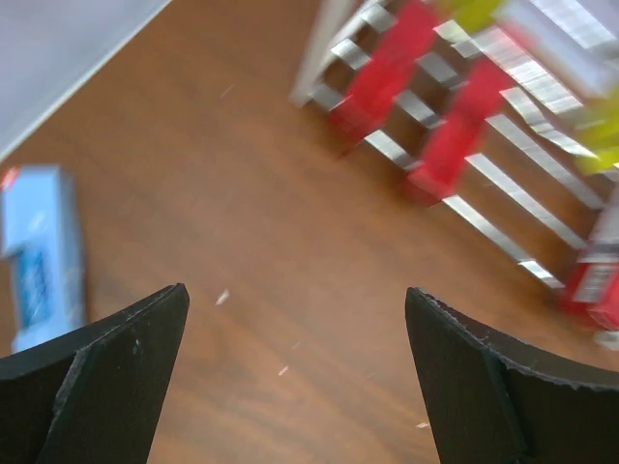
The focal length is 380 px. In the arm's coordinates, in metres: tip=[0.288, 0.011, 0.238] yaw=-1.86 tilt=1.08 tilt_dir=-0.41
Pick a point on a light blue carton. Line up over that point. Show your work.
Light blue carton: at (42, 237)
Spot straight below the gripper: (251, 311)
Error right in the image ≈ -0.169 m
Error up in the image ≈ 0.055 m
Image right, in the arm's axes = (cos(yaw), sin(yaw)) = (cos(-1.86), sin(-1.86)) = (-0.285, -0.958)
Image up, in the arm's axes = (-sin(yaw), cos(yaw)) = (0.958, -0.285)
Move = error right · image right + error up · image up = -0.169 · (-0.285, -0.958) + 0.055 · (0.958, -0.285) = (0.101, 0.146) m
New position = tip + move = (0.288, 0.011) + (0.101, 0.146) = (0.389, 0.157) m
Length of the move = √(0.101² + 0.146²) = 0.178 m
Lined up before the move (within 0.02 m)? 0.178 ≥ 0.02, so no
